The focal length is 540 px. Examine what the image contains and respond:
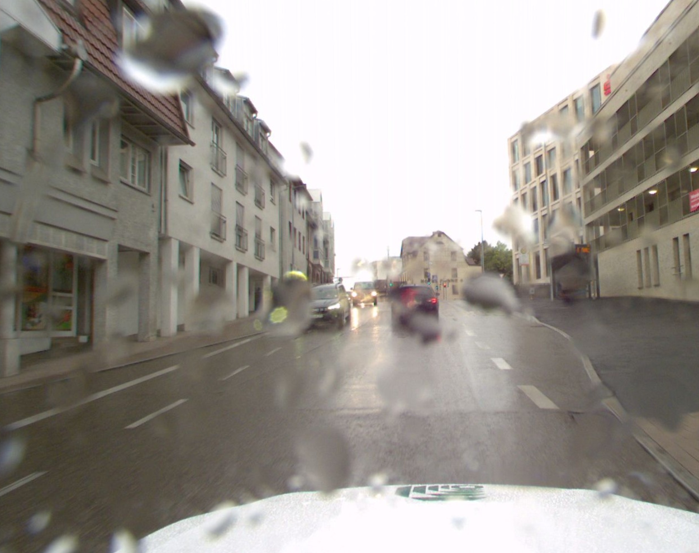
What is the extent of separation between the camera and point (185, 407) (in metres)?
7.74

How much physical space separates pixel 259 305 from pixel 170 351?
20618mm

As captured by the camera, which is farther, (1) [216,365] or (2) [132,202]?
(2) [132,202]

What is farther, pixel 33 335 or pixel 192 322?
pixel 192 322

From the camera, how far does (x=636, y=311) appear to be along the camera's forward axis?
19.8 m

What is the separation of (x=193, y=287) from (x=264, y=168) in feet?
39.2

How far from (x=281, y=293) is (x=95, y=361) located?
859 inches

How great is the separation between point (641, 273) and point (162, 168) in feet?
80.5

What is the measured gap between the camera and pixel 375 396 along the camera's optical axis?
7285mm

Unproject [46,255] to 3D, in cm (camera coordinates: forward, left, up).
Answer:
(1620, 804, 56)

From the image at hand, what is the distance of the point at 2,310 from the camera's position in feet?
48.2

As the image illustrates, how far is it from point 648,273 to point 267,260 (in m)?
21.1

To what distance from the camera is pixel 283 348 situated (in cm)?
1405

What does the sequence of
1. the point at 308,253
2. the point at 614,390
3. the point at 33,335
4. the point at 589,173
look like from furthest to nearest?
the point at 308,253 → the point at 589,173 → the point at 33,335 → the point at 614,390

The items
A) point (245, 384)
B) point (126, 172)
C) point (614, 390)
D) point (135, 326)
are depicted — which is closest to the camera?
point (614, 390)

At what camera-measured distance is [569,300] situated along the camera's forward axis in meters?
28.8

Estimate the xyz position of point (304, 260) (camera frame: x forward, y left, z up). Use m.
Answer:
(43.43, 3.16, 1.21)

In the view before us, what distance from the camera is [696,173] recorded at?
25.3 m

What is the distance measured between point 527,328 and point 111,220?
12305 millimetres

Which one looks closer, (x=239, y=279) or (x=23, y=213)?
(x=23, y=213)

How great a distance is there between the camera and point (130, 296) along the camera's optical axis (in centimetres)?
1956

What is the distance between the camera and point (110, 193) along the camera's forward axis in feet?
49.5

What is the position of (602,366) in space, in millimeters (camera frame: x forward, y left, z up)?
(8989, -4491, -1569)
